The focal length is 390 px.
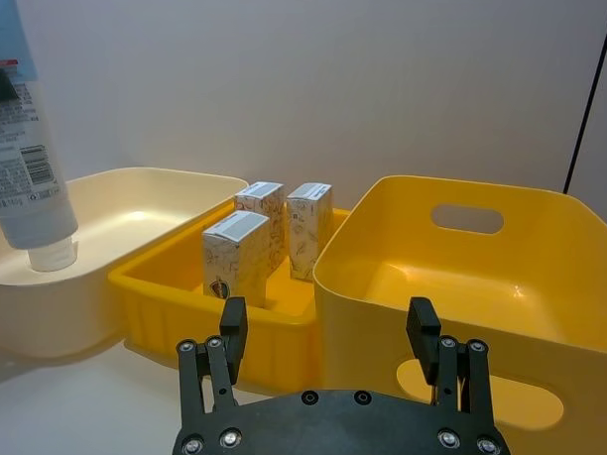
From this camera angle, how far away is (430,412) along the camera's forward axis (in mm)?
114

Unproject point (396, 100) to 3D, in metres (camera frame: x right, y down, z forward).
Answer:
(0.111, -0.152, 0.467)

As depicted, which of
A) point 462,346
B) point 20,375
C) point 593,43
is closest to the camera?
point 462,346

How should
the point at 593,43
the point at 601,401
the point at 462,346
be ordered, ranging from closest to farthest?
the point at 462,346 < the point at 601,401 < the point at 593,43

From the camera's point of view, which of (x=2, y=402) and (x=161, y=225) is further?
(x=161, y=225)

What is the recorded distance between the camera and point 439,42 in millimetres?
430

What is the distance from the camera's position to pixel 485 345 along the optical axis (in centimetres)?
14.4

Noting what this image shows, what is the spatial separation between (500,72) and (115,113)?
555mm

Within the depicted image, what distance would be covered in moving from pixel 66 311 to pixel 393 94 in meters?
0.40

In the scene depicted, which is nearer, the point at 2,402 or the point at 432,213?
the point at 2,402

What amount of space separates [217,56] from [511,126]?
0.38 m

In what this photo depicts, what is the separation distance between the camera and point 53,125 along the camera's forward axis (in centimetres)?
68.4

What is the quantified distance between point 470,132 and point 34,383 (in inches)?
19.31

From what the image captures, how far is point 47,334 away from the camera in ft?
1.01

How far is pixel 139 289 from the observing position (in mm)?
302

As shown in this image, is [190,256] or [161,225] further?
[161,225]

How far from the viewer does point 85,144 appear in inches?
26.44

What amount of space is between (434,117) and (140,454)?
434 millimetres

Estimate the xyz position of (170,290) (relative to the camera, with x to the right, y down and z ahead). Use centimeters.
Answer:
(-10.2, 4.9, 29.9)

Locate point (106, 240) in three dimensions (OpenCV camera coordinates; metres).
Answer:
(-0.280, 0.018, 0.552)

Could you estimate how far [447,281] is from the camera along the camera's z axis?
0.46 meters

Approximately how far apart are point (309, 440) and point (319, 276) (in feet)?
0.48

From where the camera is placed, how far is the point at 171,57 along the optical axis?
1.817 feet
